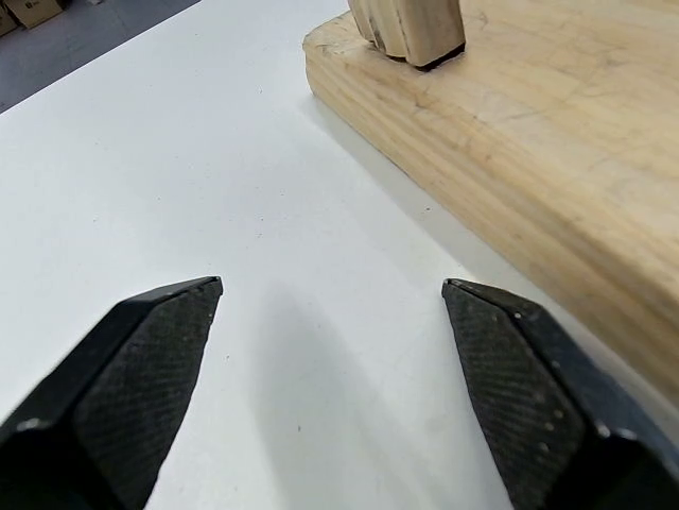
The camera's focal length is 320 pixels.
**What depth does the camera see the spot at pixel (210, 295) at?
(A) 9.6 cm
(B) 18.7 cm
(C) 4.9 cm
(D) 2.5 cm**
A

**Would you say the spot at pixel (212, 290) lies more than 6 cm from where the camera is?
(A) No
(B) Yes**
B

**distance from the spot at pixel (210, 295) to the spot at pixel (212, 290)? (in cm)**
0.2 cm.

